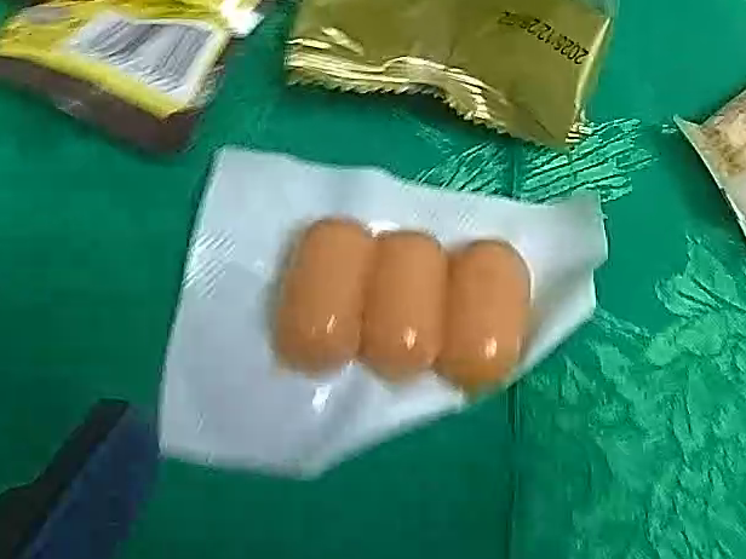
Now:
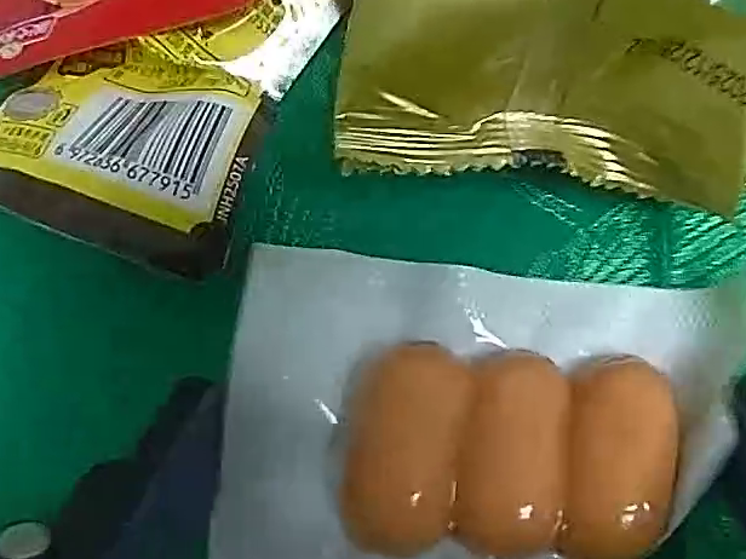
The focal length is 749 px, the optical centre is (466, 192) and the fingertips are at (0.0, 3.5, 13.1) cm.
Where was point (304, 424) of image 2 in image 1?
[248, 272]
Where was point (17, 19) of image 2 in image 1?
out of view
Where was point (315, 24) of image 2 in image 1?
out of view
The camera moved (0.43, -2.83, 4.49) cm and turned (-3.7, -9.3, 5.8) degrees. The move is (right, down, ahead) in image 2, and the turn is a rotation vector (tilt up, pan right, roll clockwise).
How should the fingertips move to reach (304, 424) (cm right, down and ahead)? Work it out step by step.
In image 1: (248, 272)
Lens distortion: small
With the camera's turn undone = (248, 272) rotated by (3.7, 9.3, -5.8) degrees = (382, 236)
Parallax in y = 236 − 424 = -188 px
Pixels from centre = 236 − 192 = 44 px
Depth = (focal length × move down − pixels from centre × move ahead) / parallax = (749 × (-2.83) − 44 × 4.49) / (-188) = (-2119.67 − 197.56) / (-188) = -2317.23 / (-188) = 12.3 cm
Right of the camera ≈ -2.8 cm
Down from the camera ≈ 4.0 cm
From the fingertips = (right, down, depth) − fingertips = (-2.8, 4.0, 12.3) − (0.0, 3.5, 13.1) = (-2.8, 0.5, -0.8) cm
Between the fingers? maybe
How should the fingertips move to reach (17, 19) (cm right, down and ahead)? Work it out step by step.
In image 1: out of view, so can't triangulate
Estimated depth ≈ 13.8 cm
Right of the camera ≈ -9.7 cm
Down from the camera ≈ -3.7 cm
From the fingertips = (right, down, depth) − fingertips = (-9.7, -3.7, 13.8) − (0.0, 3.5, 13.1) = (-9.7, -7.2, 0.7) cm
Between the fingers? no
